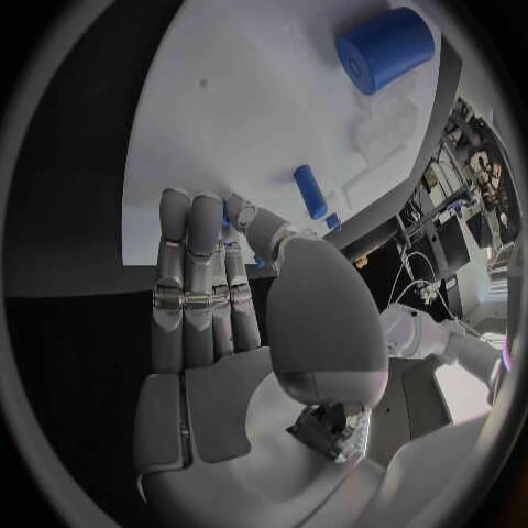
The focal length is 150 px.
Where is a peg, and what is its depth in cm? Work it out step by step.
Pixel: (310, 190)
Edges: (299, 167), (322, 217)
Size in the image = √((322 − 299)² + (217 − 167)²) = 55 px
Actual size ≈ 4.0 cm
Depth = focal length × actual size / size in the image = 150 × 4.0 / 55 = 10.9 cm
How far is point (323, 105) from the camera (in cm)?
7.8
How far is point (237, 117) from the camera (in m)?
0.069
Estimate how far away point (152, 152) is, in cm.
6.4
